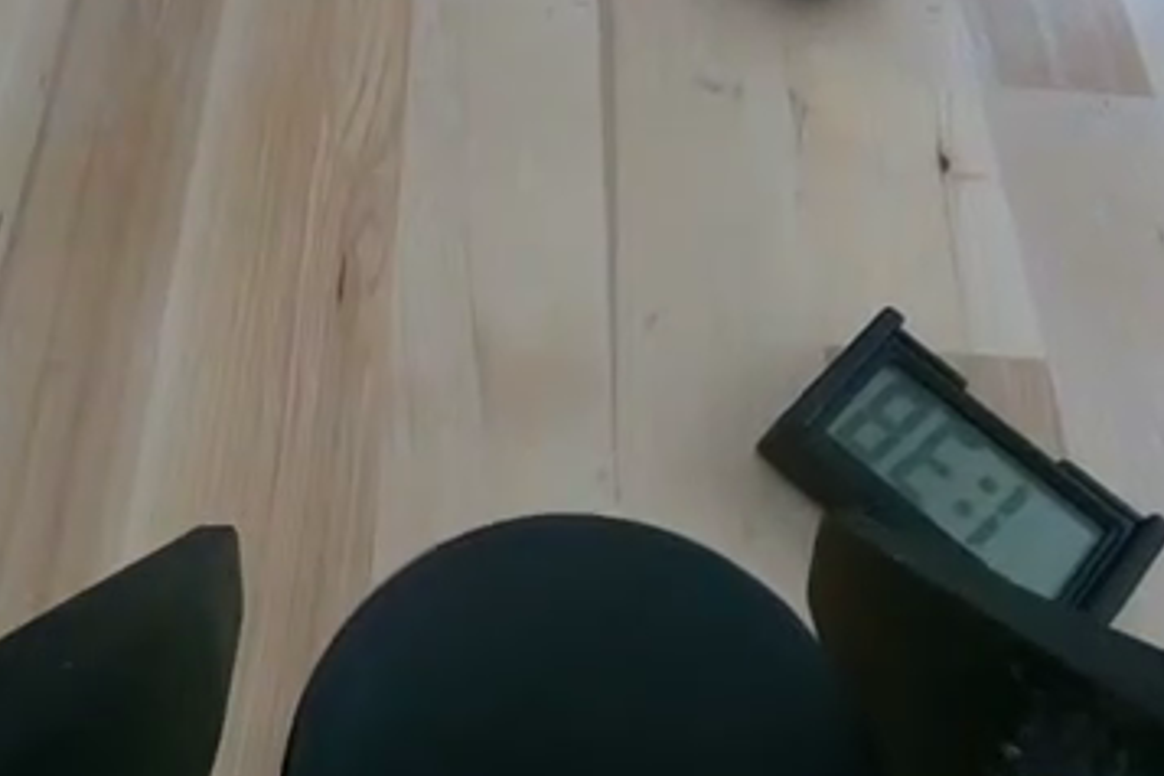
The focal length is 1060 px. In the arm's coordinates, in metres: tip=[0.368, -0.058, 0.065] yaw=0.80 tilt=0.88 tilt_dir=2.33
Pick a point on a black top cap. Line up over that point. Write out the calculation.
Black top cap: pixel (585, 741)
Spot straight below the gripper: (541, 562)
Offset right in the image ≈ 0.000 m
Offset up in the image ≈ -0.022 m
Image right, in the arm's axes = (cos(yaw), sin(yaw)) = (cos(0.80), sin(0.80)) = (0.697, 0.717)
Image up, in the arm's axes = (-sin(yaw), cos(yaw)) = (-0.717, 0.697)
Move = offset right × image right + offset up × image up = 0.000 × (0.697, 0.717) + (-0.022) × (-0.717, 0.697) = (0.016, -0.015) m
Goal = tip + move = (0.368, -0.058) + (0.016, -0.015) = (0.384, -0.073) m
Distance to move = √(0.016² + (-0.015)²) = 0.022 m
Lined up to begin with (within 0.02 m)? 0.022 ≥ 0.02, so no
